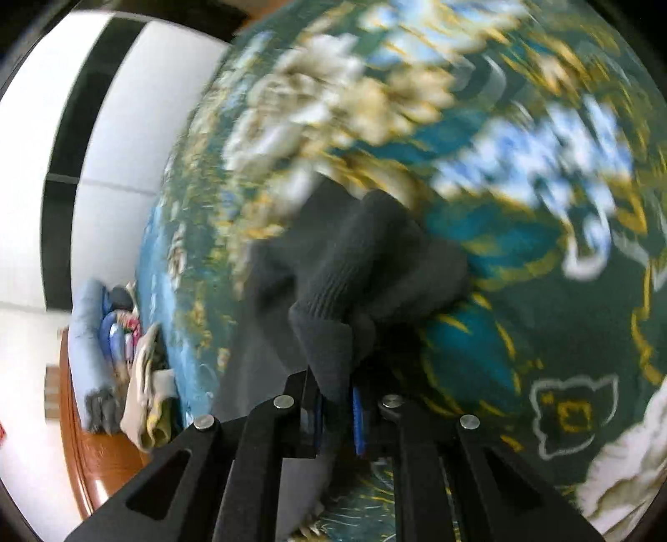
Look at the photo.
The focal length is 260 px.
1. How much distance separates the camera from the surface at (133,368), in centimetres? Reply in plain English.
The surface at (133,368) lies at roughly 60.7 centimetres from the camera.
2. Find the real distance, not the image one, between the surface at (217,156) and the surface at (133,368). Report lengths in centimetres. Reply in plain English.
As the crow flies, the surface at (217,156) to the surface at (133,368) is 69.7 centimetres.
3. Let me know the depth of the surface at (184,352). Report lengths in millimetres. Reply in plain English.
The surface at (184,352) has a depth from the camera of 461 millimetres.
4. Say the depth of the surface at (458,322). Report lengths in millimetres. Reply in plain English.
Looking through the camera, the surface at (458,322) is about 121 millimetres away.
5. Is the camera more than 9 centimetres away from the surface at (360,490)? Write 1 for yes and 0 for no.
1
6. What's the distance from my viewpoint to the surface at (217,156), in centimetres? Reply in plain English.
The surface at (217,156) has a depth from the camera of 40.7 centimetres.
